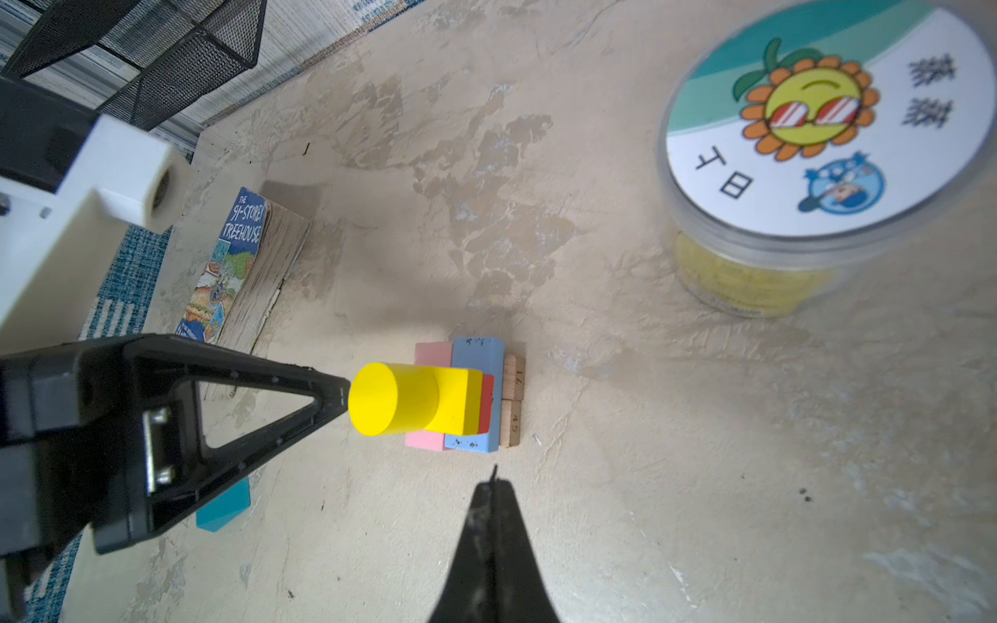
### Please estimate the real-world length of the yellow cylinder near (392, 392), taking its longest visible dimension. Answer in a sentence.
That's around 4.1 cm.

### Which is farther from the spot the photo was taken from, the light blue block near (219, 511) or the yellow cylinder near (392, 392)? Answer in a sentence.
The light blue block is the farther one.

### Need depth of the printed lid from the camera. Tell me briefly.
About 10.2 cm.

